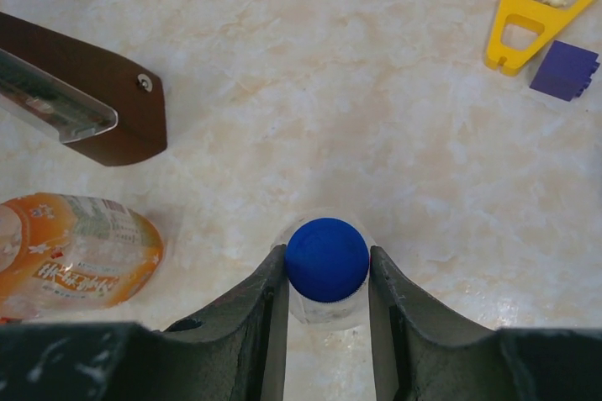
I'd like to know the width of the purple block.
42 mm

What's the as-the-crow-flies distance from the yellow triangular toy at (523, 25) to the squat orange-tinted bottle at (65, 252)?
465 mm

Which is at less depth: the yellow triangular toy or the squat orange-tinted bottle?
The squat orange-tinted bottle

